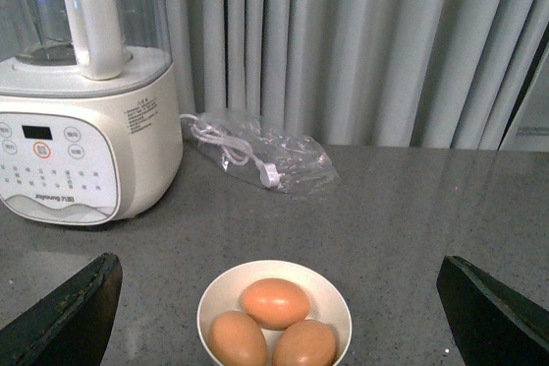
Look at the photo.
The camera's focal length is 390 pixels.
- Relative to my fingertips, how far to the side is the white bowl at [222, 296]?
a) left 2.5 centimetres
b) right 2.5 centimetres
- a) left 2.5 centimetres
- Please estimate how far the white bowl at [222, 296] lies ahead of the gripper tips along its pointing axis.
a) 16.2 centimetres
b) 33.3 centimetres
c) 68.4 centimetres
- a) 16.2 centimetres
